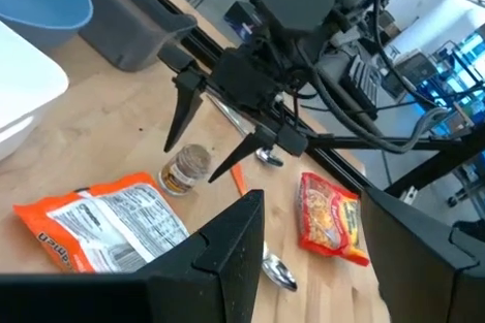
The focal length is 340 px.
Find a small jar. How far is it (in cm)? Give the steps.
Pixel: (184, 171)
Endpoints: (165, 189), (206, 150)
Size in the image = √((206 - 165)² + (189 - 150)²) = 57 px
Real size ≈ 6.2 cm
Distance from the camera = focal length · real size / size in the image = 340 · 6.2 / 57 = 37.0 cm
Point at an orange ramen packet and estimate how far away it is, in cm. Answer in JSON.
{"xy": [105, 226], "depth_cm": 27.3}
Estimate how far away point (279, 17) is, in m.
0.267
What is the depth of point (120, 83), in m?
0.432
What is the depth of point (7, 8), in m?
0.359
